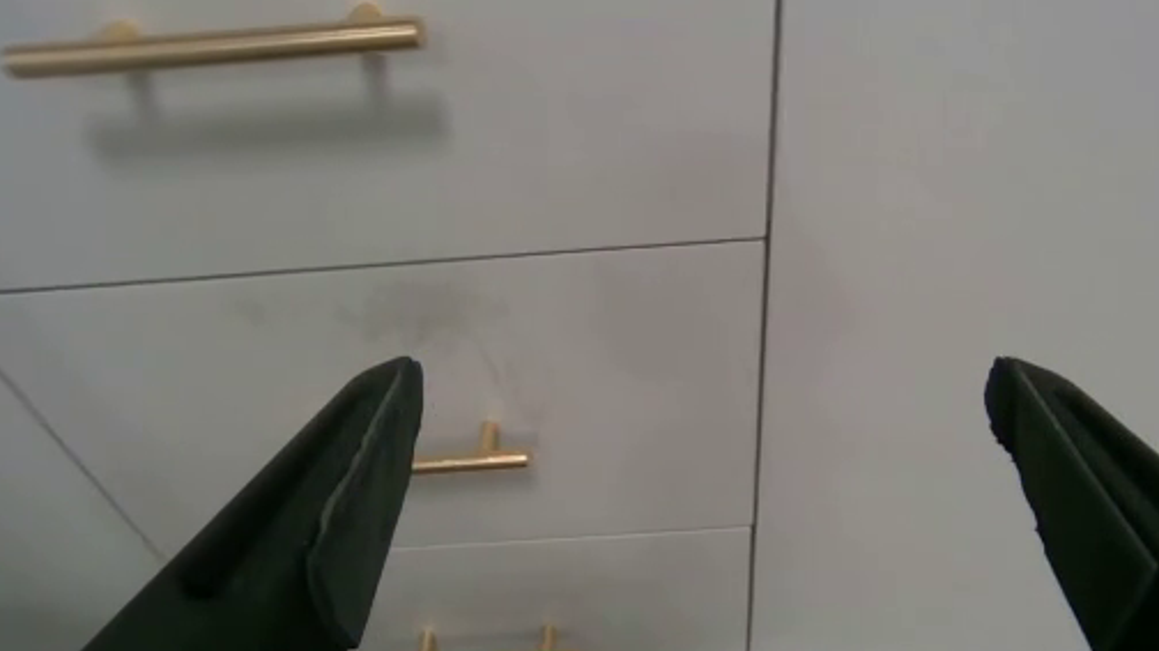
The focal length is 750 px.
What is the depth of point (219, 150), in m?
0.301
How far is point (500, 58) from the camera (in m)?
0.282
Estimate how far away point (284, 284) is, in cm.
35.0
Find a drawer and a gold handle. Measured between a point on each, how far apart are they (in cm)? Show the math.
Drawer: pixel (557, 132), depth ≈ 30.5 cm
Gold handle: pixel (118, 51), depth ≈ 24.8 cm
Gap in the image plane ≈ 13.9 cm
Depth gap = 30.5 − 24.8 = 5.7 cm
Straight-line distance = √(gap in the image plane² + depth gap²) = √(13.9² + 5.7²) = 15.0 cm
